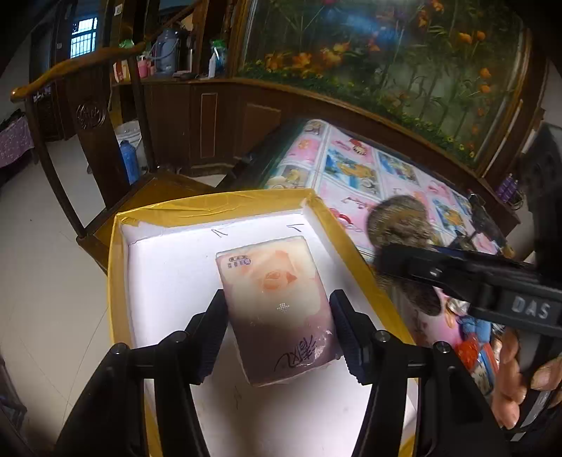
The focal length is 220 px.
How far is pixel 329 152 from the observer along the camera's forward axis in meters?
0.450

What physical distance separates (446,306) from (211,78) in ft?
4.940

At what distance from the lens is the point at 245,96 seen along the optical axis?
3.677ft

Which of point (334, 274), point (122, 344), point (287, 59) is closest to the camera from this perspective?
point (122, 344)

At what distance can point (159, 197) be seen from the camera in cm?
64.4

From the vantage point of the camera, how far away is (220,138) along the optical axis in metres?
1.358

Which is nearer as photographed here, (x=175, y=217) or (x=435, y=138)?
(x=175, y=217)

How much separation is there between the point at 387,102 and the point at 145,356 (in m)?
1.466

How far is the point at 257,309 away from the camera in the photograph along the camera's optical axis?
103 millimetres

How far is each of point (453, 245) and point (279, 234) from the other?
289mm

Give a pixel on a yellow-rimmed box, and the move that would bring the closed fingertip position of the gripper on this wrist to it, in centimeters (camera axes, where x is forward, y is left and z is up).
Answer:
(116, 252), offset (2.3, 14.8, 2.1)

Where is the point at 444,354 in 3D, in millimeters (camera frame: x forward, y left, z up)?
(55, -62, -44)

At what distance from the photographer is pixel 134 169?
1185mm

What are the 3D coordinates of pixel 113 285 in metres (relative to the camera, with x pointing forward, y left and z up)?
(0.131, 0.134, -0.039)

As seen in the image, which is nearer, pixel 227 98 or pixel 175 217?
pixel 175 217

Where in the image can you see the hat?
[400, 225]

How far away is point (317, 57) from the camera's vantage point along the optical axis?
0.904 metres

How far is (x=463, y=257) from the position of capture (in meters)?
0.075

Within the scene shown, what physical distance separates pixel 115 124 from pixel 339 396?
7.050 ft
